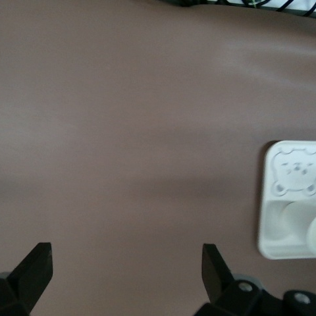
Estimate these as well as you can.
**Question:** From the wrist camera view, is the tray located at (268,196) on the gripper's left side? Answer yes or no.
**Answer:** no

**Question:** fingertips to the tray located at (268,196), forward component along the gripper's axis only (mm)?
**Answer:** 304 millimetres

